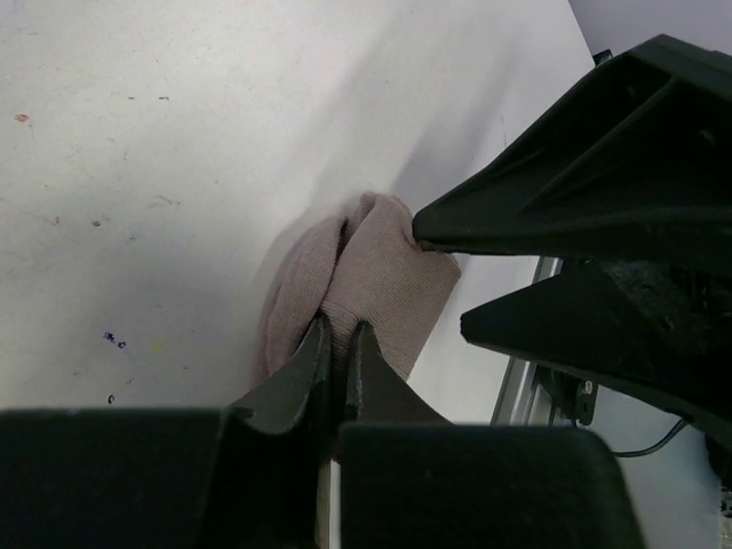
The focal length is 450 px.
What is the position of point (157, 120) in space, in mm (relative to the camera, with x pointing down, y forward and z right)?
(-49, 140, -65)

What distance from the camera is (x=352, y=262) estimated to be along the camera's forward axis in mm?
149

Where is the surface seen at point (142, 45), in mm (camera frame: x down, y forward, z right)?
(-73, 139, -70)

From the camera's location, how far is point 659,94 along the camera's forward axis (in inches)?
4.22

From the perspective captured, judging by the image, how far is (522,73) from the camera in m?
0.325

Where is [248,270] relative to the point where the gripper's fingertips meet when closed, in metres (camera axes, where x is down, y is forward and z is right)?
(-0.020, 0.007, -0.034)

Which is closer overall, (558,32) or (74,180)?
(74,180)

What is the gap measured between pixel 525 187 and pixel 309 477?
0.103 metres

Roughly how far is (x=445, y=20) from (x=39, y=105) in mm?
223

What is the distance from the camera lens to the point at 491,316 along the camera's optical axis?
18.1 cm

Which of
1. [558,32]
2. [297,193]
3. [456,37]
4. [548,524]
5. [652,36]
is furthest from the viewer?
[652,36]

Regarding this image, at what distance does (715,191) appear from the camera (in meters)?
0.099

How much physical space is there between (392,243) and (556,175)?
5.4 cm

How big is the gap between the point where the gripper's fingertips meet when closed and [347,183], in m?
0.073

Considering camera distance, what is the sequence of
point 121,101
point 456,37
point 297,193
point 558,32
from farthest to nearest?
point 558,32
point 456,37
point 297,193
point 121,101

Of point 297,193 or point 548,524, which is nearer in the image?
point 548,524

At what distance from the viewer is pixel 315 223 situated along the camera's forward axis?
179 millimetres

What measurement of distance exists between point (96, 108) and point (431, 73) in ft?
0.578

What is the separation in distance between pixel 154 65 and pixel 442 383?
0.585ft

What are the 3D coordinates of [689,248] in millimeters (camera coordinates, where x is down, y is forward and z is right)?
(-6, 93, 68)

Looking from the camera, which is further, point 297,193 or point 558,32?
point 558,32

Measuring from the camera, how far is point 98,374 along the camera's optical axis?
4.78 inches

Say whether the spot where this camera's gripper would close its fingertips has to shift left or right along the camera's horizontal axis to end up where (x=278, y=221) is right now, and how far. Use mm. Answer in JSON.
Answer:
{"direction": "left", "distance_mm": 26}

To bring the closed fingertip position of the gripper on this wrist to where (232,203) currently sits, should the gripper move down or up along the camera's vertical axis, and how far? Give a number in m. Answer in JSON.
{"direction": "up", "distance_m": 0.043}

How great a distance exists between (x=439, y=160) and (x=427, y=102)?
0.105ft

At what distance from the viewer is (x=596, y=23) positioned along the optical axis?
0.453 metres

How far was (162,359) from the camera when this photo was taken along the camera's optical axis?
133mm
